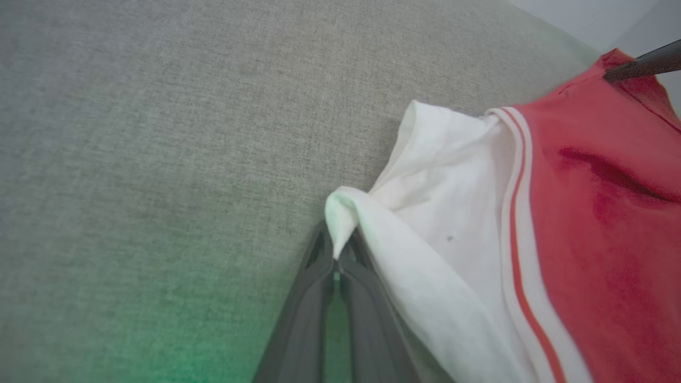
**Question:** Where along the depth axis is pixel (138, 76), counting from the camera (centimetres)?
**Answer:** 10.1 centimetres

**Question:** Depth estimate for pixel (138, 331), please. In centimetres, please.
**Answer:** 7.6 centimetres

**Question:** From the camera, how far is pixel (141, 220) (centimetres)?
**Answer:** 8.5 centimetres

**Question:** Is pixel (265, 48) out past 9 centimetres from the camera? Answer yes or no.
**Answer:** Yes

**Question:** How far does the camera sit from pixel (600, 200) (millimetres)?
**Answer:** 151 millimetres

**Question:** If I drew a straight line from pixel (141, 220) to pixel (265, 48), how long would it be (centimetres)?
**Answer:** 9.3 centimetres

